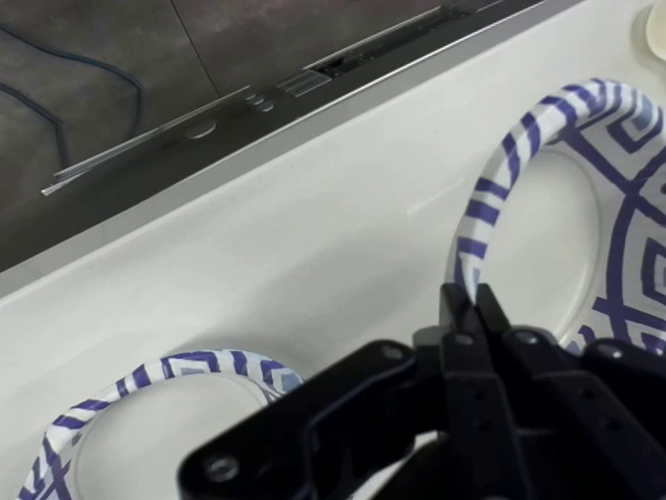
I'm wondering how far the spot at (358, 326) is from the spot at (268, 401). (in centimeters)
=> 6.8 cm.
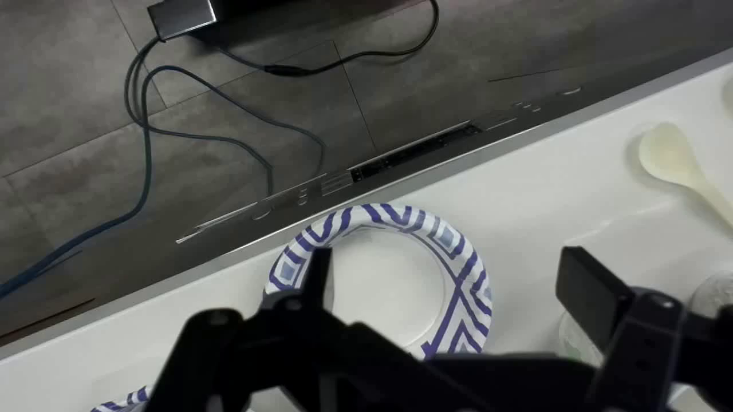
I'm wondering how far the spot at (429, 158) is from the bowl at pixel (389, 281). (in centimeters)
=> 10.4 cm.
